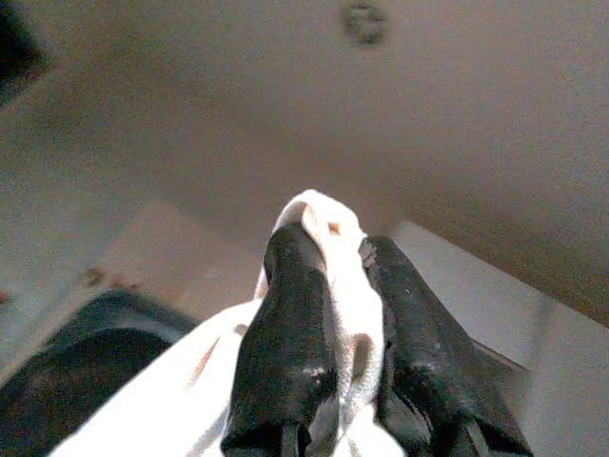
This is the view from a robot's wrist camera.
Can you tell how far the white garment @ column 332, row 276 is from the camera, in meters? around 0.074 m
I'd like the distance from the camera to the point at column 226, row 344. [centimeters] around 7.7 cm
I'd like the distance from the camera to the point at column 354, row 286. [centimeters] around 7.1 cm
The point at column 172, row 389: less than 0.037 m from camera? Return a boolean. false
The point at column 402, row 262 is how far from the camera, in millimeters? around 76 mm
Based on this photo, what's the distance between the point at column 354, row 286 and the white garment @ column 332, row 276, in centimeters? around 0.5 cm
